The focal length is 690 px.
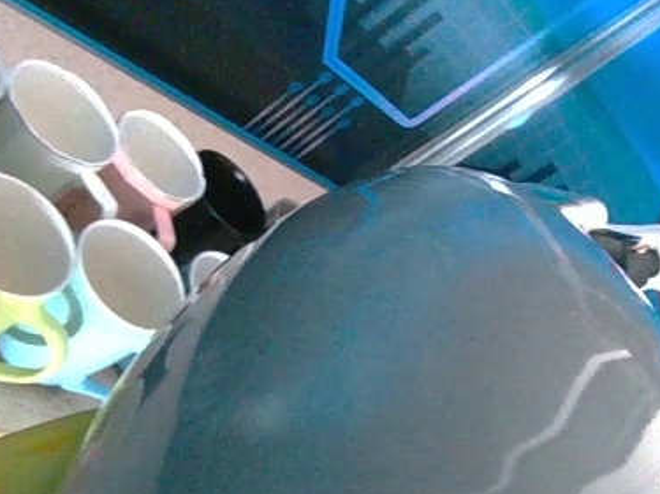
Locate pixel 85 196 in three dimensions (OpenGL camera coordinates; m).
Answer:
(-0.161, 0.034, -0.470)

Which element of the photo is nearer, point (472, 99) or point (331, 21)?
point (331, 21)

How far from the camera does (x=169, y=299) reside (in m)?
0.477

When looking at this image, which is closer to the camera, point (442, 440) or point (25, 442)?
point (442, 440)

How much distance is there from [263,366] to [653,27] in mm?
1045

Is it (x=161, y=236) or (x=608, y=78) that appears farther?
(x=608, y=78)

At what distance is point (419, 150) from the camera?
109.5 cm

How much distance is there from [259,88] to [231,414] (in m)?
0.880

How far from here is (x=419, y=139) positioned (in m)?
1.077

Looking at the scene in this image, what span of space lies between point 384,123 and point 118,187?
0.589 m

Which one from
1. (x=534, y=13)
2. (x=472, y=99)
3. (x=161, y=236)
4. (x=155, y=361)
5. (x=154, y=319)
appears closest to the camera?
(x=155, y=361)

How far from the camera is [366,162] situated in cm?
109.1

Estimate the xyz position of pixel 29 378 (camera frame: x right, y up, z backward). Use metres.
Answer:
(-0.167, -0.073, -0.405)

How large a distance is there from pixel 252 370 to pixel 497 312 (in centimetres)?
2.4

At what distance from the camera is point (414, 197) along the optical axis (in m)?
0.087

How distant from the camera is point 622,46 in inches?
37.57

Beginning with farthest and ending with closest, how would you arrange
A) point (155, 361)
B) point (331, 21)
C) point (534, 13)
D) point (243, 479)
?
point (534, 13) → point (331, 21) → point (155, 361) → point (243, 479)

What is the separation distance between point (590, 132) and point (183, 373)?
0.986m

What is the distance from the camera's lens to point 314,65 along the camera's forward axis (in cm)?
89.6

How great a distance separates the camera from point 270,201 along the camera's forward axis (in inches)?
34.80

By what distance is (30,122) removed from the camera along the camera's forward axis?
18.72 inches

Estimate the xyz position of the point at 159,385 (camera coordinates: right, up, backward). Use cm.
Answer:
(-1.6, -1.3, -6.9)
